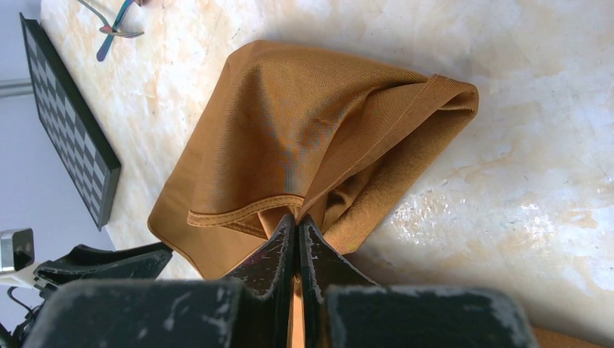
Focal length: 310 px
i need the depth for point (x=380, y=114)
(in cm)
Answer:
approx. 14.4 centimetres
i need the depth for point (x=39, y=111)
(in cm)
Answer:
approx. 70.3 centimetres
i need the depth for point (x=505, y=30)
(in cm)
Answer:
approx. 12.2 centimetres
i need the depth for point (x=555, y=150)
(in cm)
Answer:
approx. 12.4 centimetres
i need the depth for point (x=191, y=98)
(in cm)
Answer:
approx. 29.2 centimetres
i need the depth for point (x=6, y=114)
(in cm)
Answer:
approx. 72.5 centimetres
